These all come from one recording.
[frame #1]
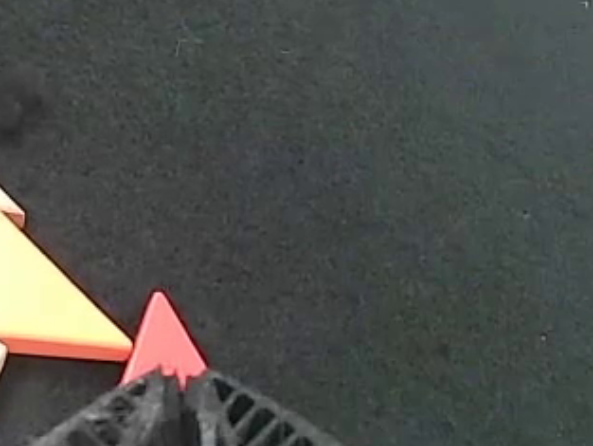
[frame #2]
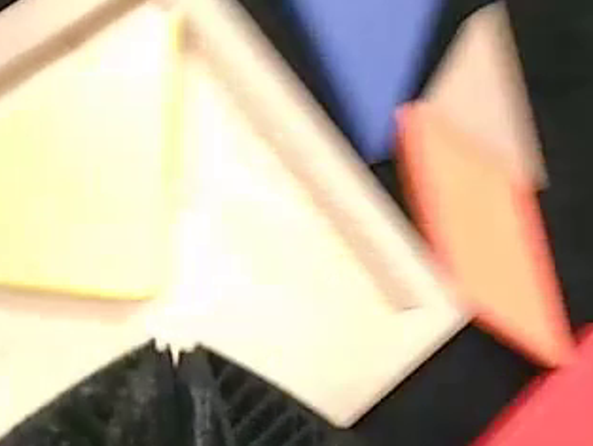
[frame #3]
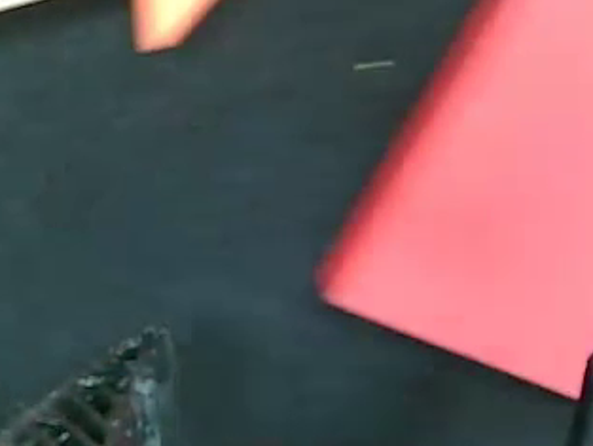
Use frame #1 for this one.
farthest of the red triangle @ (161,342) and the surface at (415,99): the surface at (415,99)
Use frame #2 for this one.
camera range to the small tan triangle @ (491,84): 8.8 inches
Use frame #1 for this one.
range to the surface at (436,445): 8.7 inches
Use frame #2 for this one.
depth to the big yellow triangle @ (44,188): 7.4 inches
